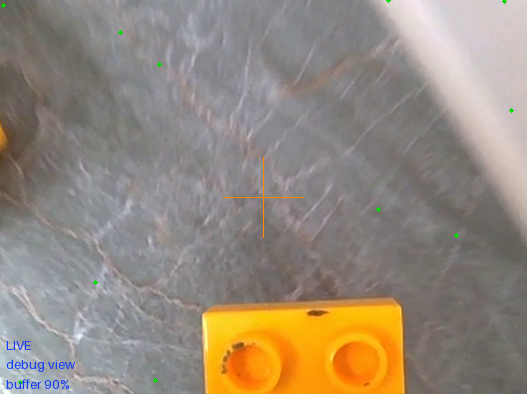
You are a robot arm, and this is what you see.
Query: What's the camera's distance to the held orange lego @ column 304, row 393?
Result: approximately 3.2 inches
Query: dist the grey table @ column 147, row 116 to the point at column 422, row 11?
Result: approximately 2.5 inches
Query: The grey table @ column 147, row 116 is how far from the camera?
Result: approximately 5.0 inches
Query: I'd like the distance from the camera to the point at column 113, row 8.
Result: approximately 5.1 inches
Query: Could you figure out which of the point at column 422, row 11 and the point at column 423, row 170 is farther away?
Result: the point at column 423, row 170
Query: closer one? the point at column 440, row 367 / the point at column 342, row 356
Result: the point at column 342, row 356
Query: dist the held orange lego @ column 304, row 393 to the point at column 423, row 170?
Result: approximately 2.7 inches
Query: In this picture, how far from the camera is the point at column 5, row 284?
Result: approximately 4.9 inches
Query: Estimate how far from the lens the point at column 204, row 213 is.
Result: approximately 5.0 inches
